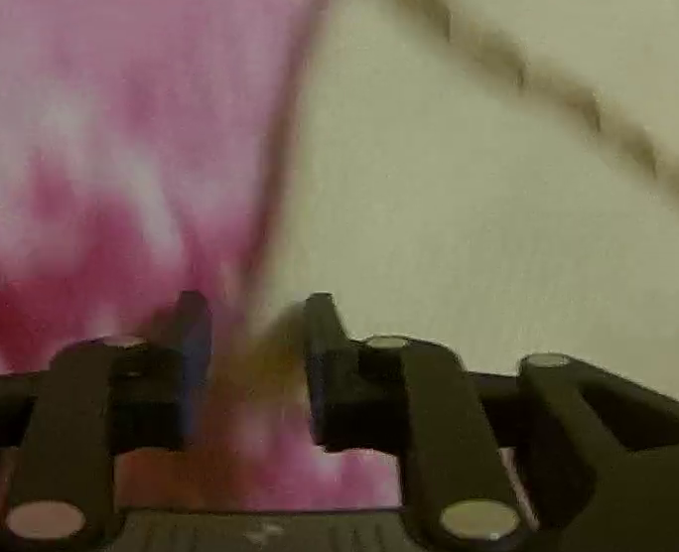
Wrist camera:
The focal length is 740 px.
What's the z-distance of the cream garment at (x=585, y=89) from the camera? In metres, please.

I'd estimate 0.215 metres.

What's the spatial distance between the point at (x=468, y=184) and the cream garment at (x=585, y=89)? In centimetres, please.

Straight line: 5.9 centimetres.

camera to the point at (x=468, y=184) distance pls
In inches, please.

About 7.6 inches.

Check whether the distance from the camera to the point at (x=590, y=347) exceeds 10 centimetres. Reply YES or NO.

YES

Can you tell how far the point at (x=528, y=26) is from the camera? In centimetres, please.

It's about 20.1 centimetres away.

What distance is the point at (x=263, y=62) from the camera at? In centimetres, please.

The point at (x=263, y=62) sits about 15.8 centimetres away.

